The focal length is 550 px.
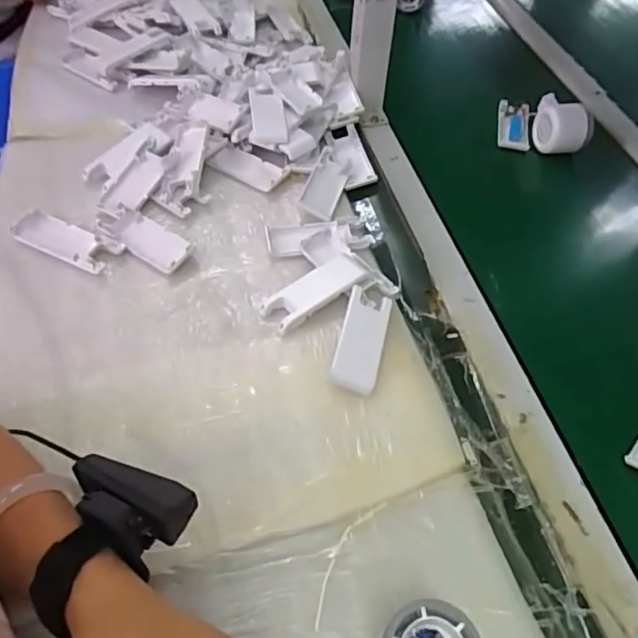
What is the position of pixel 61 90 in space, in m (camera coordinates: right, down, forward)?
(-0.330, -0.294, 0.731)

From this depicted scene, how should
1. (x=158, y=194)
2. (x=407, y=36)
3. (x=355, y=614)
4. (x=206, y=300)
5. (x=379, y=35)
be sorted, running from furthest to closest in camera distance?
(x=407, y=36) > (x=379, y=35) > (x=158, y=194) > (x=206, y=300) > (x=355, y=614)

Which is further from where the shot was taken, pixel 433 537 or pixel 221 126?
pixel 221 126

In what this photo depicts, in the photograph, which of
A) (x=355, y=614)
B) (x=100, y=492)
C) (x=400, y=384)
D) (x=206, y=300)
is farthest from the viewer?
(x=206, y=300)

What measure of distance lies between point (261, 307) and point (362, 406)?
0.135 meters

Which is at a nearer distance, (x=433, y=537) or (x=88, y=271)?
(x=433, y=537)

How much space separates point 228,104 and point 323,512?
0.469m

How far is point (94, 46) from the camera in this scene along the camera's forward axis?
75.7 cm

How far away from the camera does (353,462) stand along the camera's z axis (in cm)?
41.6

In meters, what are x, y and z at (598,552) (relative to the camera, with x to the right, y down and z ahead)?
(0.203, 0.169, 0.389)

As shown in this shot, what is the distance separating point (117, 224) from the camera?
0.557m

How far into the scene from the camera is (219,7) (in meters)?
0.833

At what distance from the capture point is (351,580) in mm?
374

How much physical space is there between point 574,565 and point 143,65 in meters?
0.721

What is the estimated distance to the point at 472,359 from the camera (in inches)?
19.26

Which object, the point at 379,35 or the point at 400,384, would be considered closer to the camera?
the point at 400,384

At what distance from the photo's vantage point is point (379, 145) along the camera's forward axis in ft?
2.235

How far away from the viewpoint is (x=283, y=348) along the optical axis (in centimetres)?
47.6

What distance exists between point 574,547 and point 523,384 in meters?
0.139

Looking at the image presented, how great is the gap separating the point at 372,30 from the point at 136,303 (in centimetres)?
43.4

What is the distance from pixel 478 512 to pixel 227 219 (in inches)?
14.62

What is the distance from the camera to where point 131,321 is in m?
0.493

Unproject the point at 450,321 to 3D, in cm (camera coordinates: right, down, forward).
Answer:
(12.3, 0.2, 50.7)
